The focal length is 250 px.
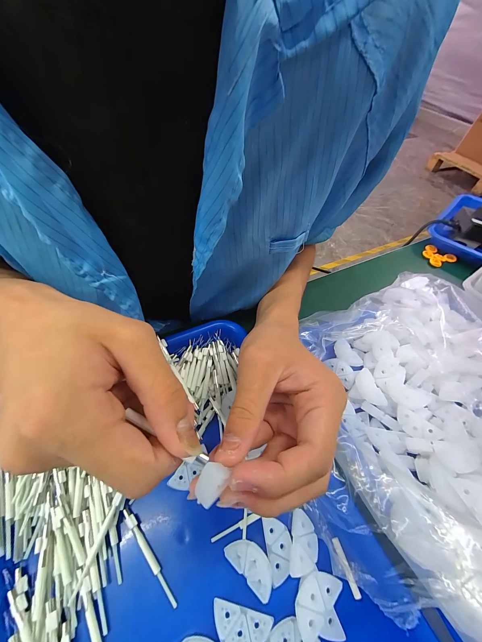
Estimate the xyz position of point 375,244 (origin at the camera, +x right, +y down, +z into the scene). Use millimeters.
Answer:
(904, -518, 1673)

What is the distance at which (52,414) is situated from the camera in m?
0.093

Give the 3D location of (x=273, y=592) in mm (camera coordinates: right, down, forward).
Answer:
(22, 187, 171)

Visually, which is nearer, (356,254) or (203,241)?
(203,241)

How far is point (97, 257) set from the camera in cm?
16.9

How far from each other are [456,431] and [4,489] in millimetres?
373

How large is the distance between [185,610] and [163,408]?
6.39 inches

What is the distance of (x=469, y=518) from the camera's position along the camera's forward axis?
16.9 centimetres

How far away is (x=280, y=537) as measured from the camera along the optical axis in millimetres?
190

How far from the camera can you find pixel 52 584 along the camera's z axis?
167 mm

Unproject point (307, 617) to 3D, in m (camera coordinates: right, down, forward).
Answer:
(0.043, 0.190, 0.159)

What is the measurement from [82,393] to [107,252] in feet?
0.358

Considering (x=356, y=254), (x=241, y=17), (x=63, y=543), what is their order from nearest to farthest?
(x=241, y=17), (x=63, y=543), (x=356, y=254)

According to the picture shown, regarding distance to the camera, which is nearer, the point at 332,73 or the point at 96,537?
the point at 332,73

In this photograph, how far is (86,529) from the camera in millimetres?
182

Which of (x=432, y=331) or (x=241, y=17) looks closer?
(x=241, y=17)

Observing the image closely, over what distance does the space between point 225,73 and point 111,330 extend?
0.138 m

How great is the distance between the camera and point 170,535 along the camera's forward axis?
0.192 metres

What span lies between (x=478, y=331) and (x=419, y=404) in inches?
4.87

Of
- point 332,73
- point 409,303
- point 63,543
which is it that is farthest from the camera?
point 409,303

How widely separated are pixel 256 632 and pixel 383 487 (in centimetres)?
12.4

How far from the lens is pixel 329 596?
16.5cm

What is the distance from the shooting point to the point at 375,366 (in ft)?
0.884
